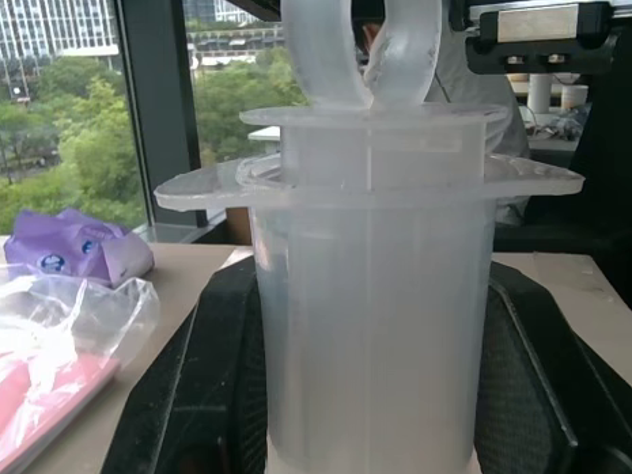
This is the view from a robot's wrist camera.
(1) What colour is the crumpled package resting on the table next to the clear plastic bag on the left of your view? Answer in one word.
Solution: Purple
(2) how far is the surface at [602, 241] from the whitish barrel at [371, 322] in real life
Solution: About 89.0 cm.
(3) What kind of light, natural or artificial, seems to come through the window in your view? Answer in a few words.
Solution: Natural daylight
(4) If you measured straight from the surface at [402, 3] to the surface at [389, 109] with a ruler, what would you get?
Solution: About 1.6 cm.
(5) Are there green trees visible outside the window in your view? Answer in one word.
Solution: Yes
